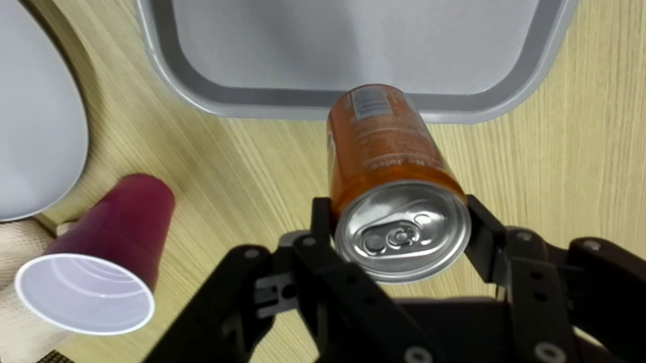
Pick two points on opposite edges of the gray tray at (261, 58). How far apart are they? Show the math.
True size ~ 30.3 cm
Edges: (151, 61), (552, 61)
Size in the image = 552 - 151 = 401 px
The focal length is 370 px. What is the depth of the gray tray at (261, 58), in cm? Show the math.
Depth = focal length * true size / size in the image = 370 * 30.3 / 401 = 28.0 cm
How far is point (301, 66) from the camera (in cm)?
29.3
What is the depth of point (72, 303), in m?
0.30
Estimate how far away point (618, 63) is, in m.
0.30
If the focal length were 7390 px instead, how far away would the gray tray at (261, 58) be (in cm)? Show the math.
Depth = focal length * true size / size in the image = 7390 * 30.3 / 401 = 558.4 cm
